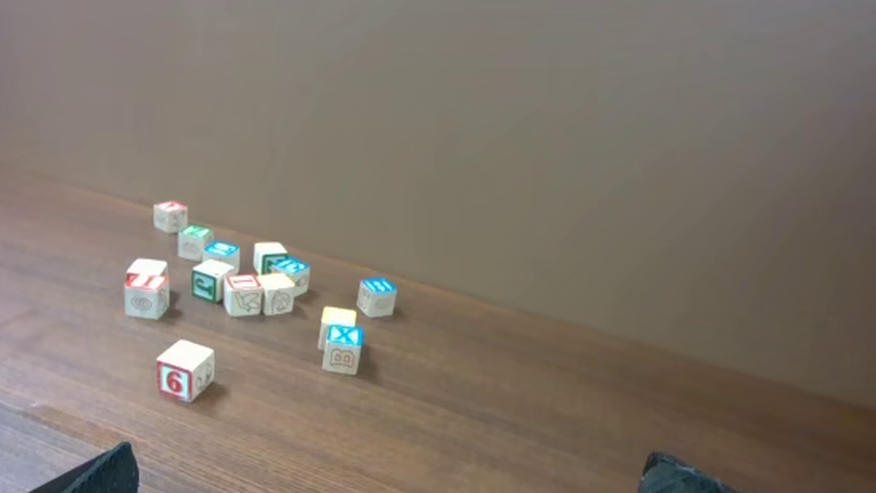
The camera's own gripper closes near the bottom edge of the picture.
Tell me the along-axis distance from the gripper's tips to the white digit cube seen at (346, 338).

About 31.2 centimeters.

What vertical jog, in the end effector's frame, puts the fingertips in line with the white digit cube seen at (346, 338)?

Down: 15.3 centimeters.

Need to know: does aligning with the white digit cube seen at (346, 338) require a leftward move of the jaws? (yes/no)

Yes.

